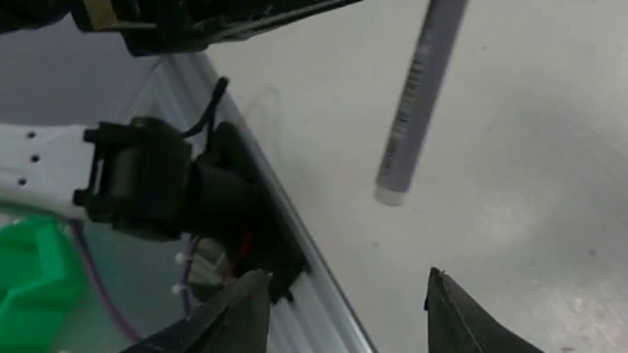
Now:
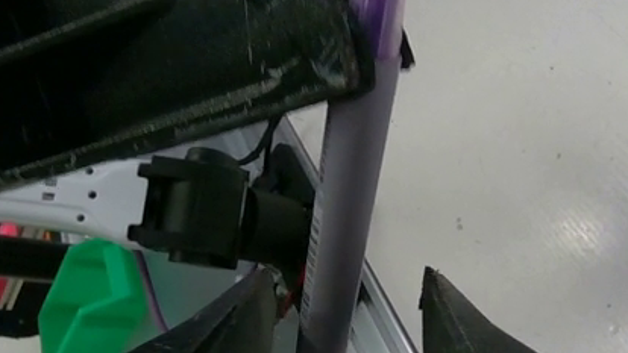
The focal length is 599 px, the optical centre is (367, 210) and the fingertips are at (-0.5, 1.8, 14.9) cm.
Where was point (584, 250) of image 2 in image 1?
[511, 214]
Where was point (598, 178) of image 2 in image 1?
[524, 147]
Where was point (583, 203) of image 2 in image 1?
[510, 171]
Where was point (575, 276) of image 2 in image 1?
[503, 238]
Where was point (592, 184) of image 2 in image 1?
[518, 153]
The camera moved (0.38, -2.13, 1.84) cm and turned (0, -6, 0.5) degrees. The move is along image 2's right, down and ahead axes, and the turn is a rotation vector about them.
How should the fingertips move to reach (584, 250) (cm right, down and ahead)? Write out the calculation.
In image 1: (511, 214)
Lens distortion: small
Without the rotation = (511, 214) rotated by (0, 6, -0.5) degrees = (579, 213)
Disparity in y = 213 − 250 = -37 px
Pixels from centre = 213 − 210 = 3 px
Depth = (focal length × move down − pixels from centre × move ahead) ÷ disparity = (599 × (-2.13) − 3 × 1.84) ÷ (-37) = (-1275.87 − 5.52) ÷ (-37) = -1281.39 ÷ (-37) = 34.6 cm
Right of the camera = (x − centre x) × depth ÷ focal length = (584 − 367) × 34.6 ÷ 599 = 12.5 cm
Down from the camera = (y − centre y) × depth ÷ focal length = (250 − 210) × 34.6 ÷ 599 = 2.3 cm
Offset = (right, down, depth) − fingertips = (12.5, 2.3, 34.6) − (-0.5, 1.8, 14.9) = (13.0, 0.5, 19.7) cm
Would the fingertips close on that exact spot? no
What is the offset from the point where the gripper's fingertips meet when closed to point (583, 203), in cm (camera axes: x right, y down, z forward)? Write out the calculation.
In image 1: (510, 171)
Lens distortion: small
Without the rotation = (510, 171) rotated by (0, 6, -0.5) degrees = (578, 168)
Disparity in y = 168 − 203 = -35 px
Pixels from centre = 168 − 210 = -42 px
Depth = (focal length × move down − pixels from centre × move ahead) ÷ disparity = (599 × (-2.13) − (-42) × 1.84) ÷ (-35) = (-1275.87 − (-77.28)) ÷ (-35) = -1198.59 ÷ (-35) = 34.2 cm
Right of the camera = (x − centre x) × depth ÷ focal length = (583 − 367) × 34.2 ÷ 599 = 12.3 cm
Down from the camera = (y − centre y) × depth ÷ focal length = (203 − 210) × 34.2 ÷ 599 = -0.4 cm
Offset = (right, down, depth) − fingertips = (12.3, -0.4, 34.2) − (-0.5, 1.8, 14.9) = (12.8, -2.2, 19.3) cm
Would the fingertips close on that exact spot? no
